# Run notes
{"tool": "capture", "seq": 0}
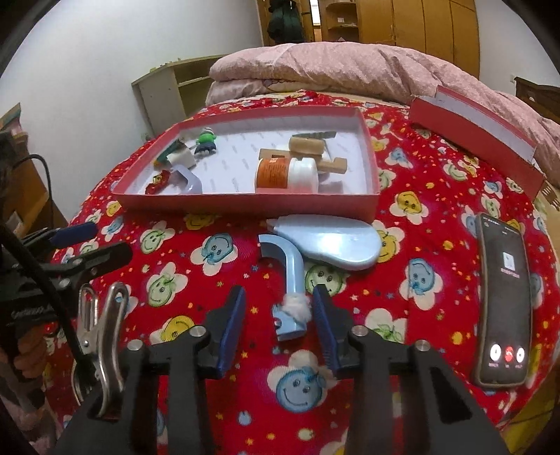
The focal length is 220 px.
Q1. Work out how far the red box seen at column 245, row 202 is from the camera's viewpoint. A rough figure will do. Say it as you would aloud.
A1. six inches

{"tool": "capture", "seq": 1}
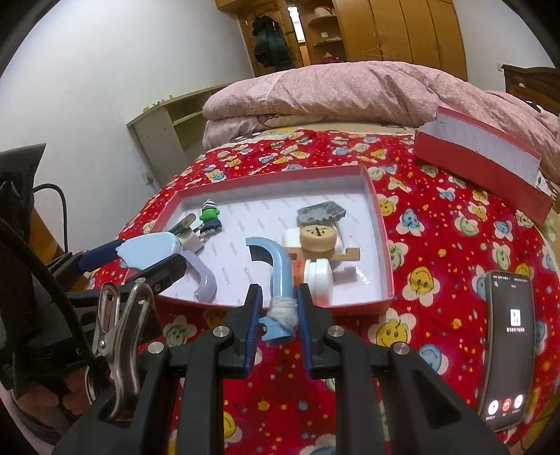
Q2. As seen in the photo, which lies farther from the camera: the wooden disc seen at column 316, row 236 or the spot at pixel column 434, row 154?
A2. the spot at pixel column 434, row 154

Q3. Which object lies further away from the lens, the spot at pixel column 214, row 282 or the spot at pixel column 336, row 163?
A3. the spot at pixel column 336, row 163

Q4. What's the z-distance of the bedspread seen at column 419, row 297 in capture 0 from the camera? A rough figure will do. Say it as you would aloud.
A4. four inches

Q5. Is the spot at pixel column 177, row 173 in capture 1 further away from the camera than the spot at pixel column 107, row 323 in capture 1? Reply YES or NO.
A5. YES

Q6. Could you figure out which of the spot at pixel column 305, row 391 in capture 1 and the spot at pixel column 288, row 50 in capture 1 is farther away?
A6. the spot at pixel column 288, row 50 in capture 1

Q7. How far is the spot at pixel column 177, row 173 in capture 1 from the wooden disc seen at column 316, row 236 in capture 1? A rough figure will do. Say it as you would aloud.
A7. fifty-six inches

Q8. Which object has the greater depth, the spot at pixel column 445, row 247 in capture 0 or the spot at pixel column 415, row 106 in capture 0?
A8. the spot at pixel column 415, row 106 in capture 0

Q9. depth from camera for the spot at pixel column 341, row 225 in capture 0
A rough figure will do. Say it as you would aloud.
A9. six inches

